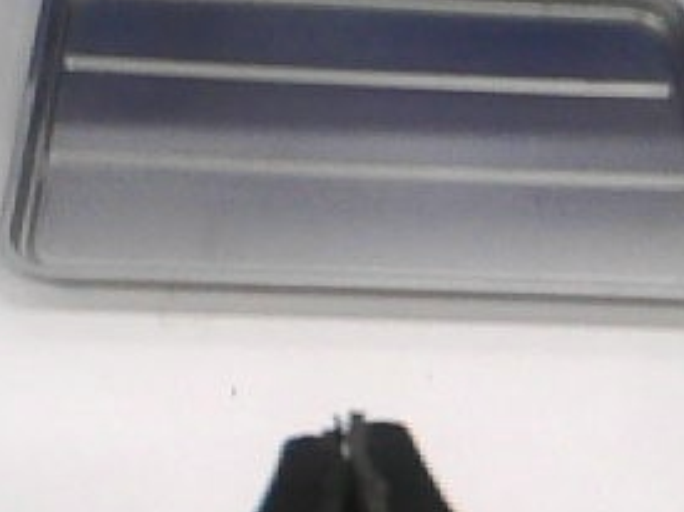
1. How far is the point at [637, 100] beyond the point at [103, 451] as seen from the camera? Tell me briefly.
Roughly 95 millimeters.
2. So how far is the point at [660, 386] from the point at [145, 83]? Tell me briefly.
Around 194 millimeters, point to point.
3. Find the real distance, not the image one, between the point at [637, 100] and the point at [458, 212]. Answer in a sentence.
That's roughly 86 millimeters.
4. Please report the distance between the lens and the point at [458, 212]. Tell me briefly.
Depth: 394 millimeters.
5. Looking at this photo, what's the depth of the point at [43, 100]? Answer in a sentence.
The point at [43, 100] sits about 404 millimeters away.
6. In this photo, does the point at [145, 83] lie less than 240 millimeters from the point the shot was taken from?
no
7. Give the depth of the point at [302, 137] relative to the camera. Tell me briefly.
Maybe 407 millimeters.
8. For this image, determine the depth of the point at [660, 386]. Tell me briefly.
Roughly 366 millimeters from the viewpoint.
